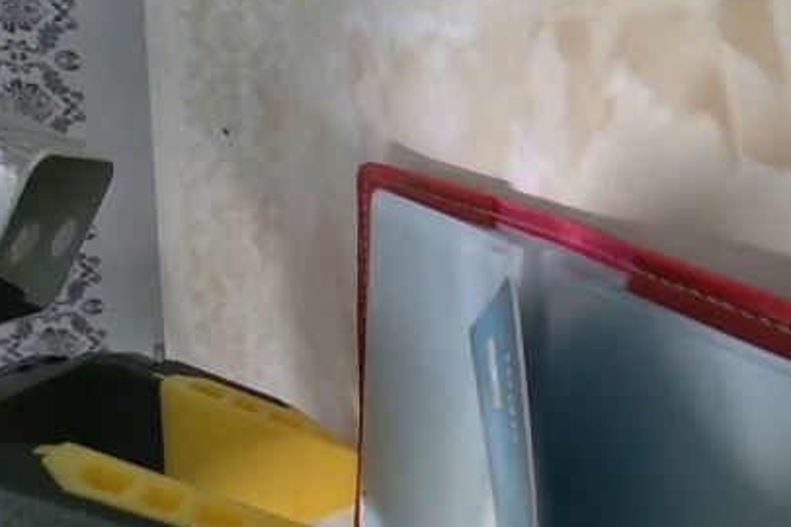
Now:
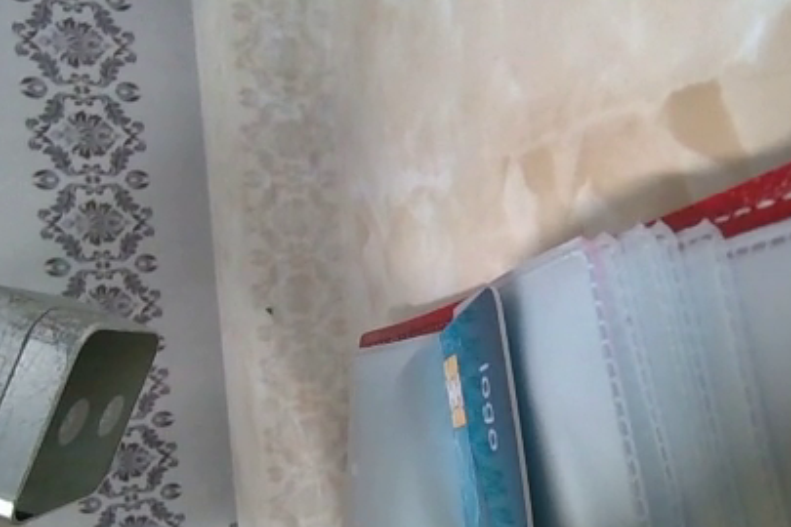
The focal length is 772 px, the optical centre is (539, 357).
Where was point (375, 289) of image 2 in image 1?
[368, 128]
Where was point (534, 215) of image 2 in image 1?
[563, 82]
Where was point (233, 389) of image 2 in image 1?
[168, 208]
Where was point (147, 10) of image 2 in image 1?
out of view
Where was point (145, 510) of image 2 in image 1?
[65, 323]
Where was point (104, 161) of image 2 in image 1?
out of view
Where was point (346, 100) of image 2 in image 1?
out of view
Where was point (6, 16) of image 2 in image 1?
out of view
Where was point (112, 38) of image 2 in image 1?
out of view
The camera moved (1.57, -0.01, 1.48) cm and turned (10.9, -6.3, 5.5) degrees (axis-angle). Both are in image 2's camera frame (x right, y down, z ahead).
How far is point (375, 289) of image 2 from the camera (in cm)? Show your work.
Match in image 1: (368, 128)
Lens distortion: small
With the camera's turn undone = (368, 128) rotated by (-10.9, 6.3, -5.5) degrees = (447, 296)
Shift in x = 447 - 375 = 72 px
Pixels from centre = 447 - 539 = -92 px
Depth = (focal length × move right - pixels from centre × move ahead) / shift = (772 × 1.57 - (-92) × 1.48) / 72 = (1212.04 - (-136.16)) / 72 = 1348.2 / 72 = 18.7 cm
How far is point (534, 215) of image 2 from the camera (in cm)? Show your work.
Match in image 1: (563, 82)
Lens distortion: small
With the camera's turn undone = (563, 82) rotated by (-10.9, 6.3, -5.5) degrees = (627, 232)
Shift in x = 627 - 534 = 93 px
Pixels from centre = 627 - 539 = 88 px
Depth = (focal length × move right - pixels from centre × move ahead) / shift = (772 × 1.57 - 88 × 1.48) / 93 = (1212.04 - 130.24) / 93 = 1081.8 / 93 = 11.6 cm
